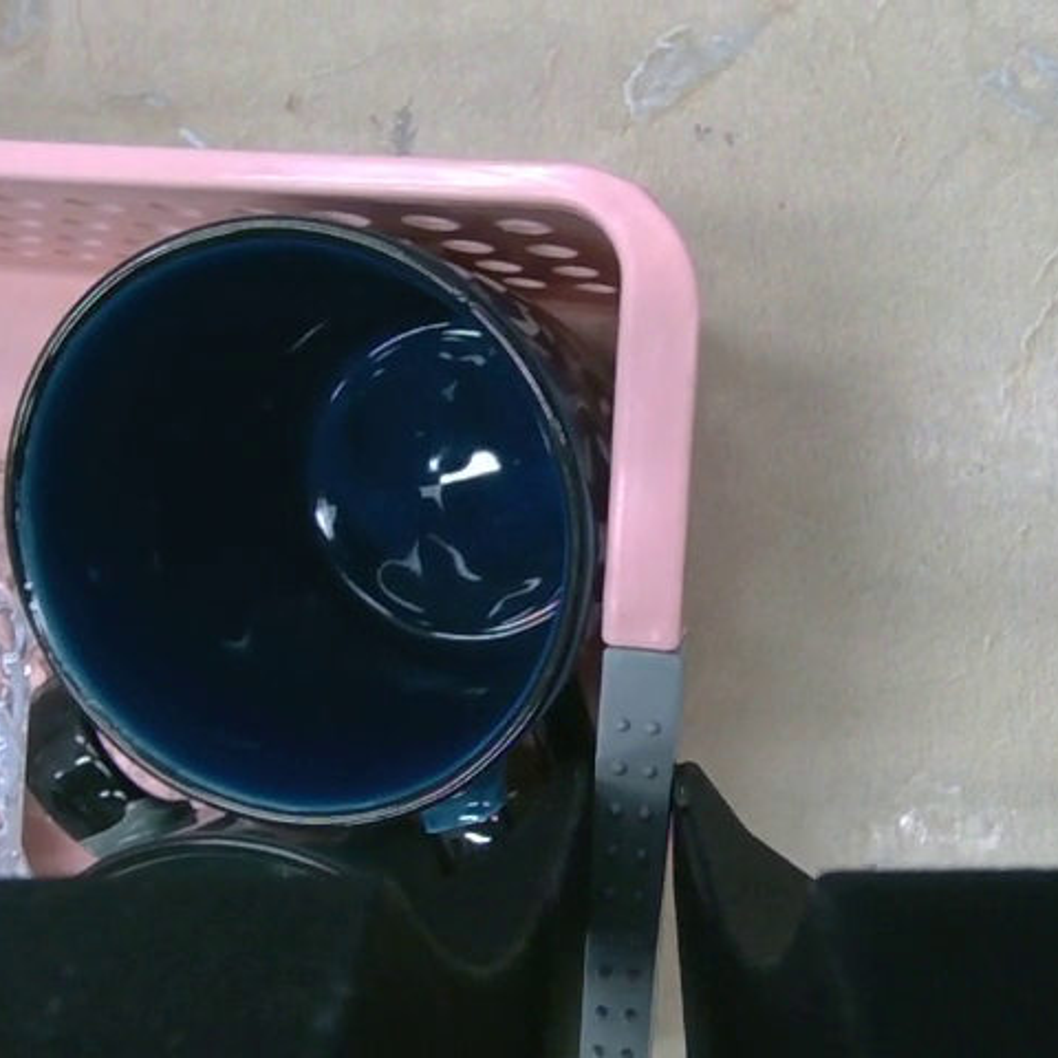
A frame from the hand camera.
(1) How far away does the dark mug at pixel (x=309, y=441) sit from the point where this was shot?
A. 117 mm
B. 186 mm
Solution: B
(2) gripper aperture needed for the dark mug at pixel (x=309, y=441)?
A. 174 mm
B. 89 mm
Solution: B
